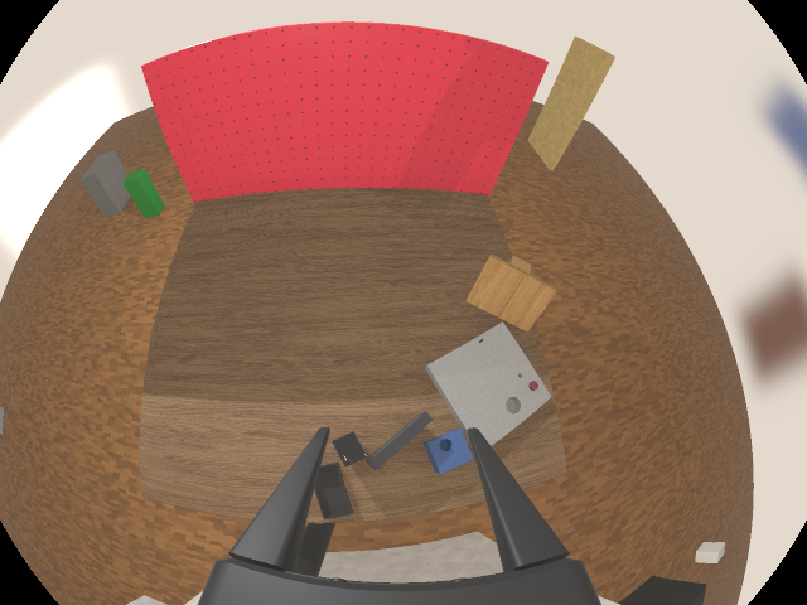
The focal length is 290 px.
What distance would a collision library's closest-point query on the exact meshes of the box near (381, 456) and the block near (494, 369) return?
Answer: ~6.3 cm
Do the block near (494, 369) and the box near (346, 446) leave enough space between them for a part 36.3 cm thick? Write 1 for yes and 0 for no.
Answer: 0
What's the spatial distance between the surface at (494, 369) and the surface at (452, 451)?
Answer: ~20.3 cm
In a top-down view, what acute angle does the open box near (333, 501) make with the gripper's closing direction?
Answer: ~74 degrees
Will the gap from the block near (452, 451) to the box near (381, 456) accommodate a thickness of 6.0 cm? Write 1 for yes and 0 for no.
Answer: 0
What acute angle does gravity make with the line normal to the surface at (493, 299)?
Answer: ~66 degrees
